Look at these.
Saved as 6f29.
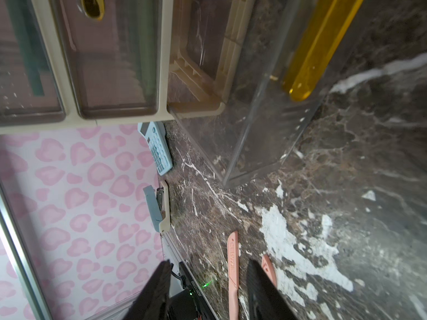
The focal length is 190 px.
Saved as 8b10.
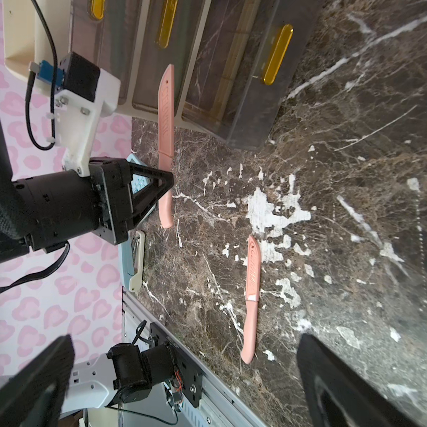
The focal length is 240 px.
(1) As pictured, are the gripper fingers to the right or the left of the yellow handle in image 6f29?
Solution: left
